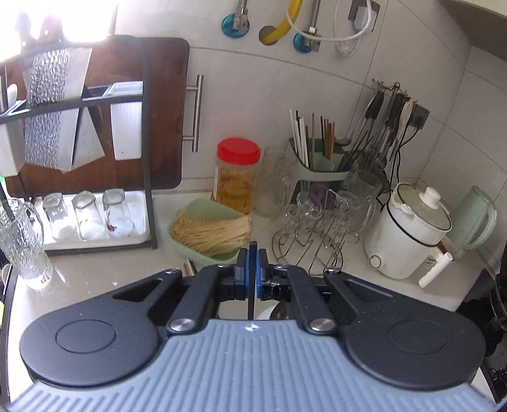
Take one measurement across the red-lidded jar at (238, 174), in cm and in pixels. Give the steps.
Physical size ≈ 8.4 cm
Edge pixels: (215, 171), (254, 177)
Size in pixels = √((254 - 215)² + (177 - 171)²) = 39 px
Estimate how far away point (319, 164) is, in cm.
57.5
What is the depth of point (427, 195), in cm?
42.2
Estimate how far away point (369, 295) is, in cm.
7.7
